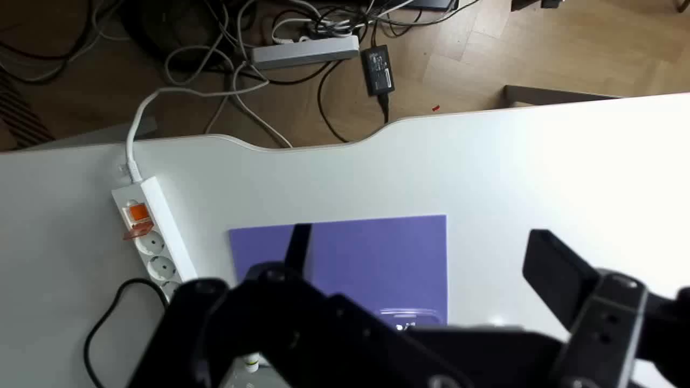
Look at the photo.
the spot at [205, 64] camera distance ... 124.4cm
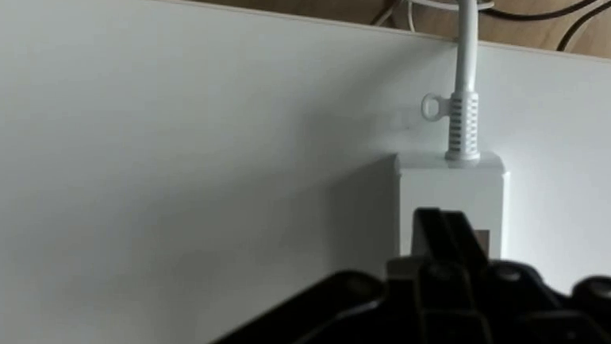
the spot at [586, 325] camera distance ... 9.9cm
